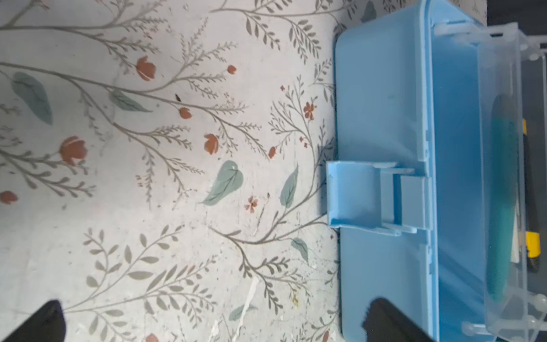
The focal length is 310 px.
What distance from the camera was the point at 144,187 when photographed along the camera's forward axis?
0.153m

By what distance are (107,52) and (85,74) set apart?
15 millimetres

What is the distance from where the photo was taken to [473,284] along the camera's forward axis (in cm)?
34.6

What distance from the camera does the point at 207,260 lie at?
18.6 centimetres

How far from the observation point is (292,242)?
241 mm

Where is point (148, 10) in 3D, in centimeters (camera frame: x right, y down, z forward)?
(-6.6, -8.0, 14.9)

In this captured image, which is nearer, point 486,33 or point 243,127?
point 243,127

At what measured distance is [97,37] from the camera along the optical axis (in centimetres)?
13.1

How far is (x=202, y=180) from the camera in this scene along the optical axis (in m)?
0.180

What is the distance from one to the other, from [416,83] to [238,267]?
164mm

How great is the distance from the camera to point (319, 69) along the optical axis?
256mm

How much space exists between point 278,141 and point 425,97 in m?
0.098

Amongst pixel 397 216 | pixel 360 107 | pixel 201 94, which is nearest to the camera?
pixel 201 94

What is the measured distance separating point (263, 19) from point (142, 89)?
0.104 meters

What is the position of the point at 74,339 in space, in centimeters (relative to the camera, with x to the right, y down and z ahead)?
(-9.1, 7.2, 13.3)

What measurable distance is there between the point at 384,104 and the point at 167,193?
0.168m

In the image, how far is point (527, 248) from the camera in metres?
0.348

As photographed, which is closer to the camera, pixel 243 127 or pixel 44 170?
pixel 44 170

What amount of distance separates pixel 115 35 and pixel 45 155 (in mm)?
63

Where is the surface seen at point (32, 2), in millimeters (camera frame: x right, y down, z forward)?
(-103, -67, 110)

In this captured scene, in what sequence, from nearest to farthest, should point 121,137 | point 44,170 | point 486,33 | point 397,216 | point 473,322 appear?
point 44,170 → point 121,137 → point 397,216 → point 486,33 → point 473,322

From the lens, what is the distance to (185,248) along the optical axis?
17.4 cm

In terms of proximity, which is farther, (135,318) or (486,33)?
(486,33)
